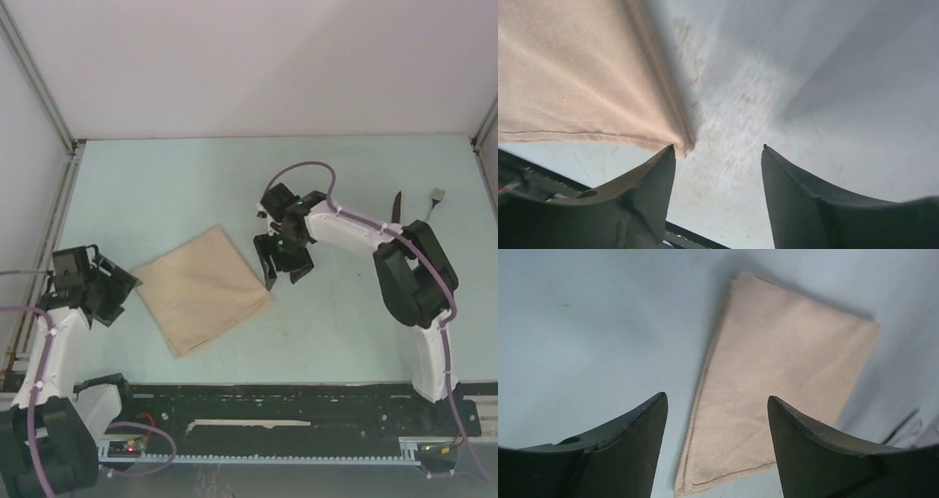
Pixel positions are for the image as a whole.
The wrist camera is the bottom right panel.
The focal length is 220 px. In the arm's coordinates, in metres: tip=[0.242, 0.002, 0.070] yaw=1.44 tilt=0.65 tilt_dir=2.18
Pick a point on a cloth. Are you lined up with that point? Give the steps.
Cloth: pixel (779, 384)
Where the gripper would land if it went straight down: (682, 367)
Gap right in the image ≈ 0.122 m
Gap up in the image ≈ -0.052 m
Image right, in the arm's axes = (cos(yaw), sin(yaw)) = (cos(1.44), sin(1.44)) = (0.130, 0.991)
Image up, in the arm's axes = (-sin(yaw), cos(yaw)) = (-0.991, 0.130)
Move = gap right × image right + gap up × image up = 0.122 × (0.130, 0.991) + (-0.052) × (-0.991, 0.130) = (0.067, 0.114) m
Target = tip + move = (0.242, 0.002) + (0.067, 0.114) = (0.309, 0.116) m
Length of the move = √(0.067² + 0.114²) = 0.132 m
Lined up (within 0.02 m)? 0.132 ≥ 0.02, so no
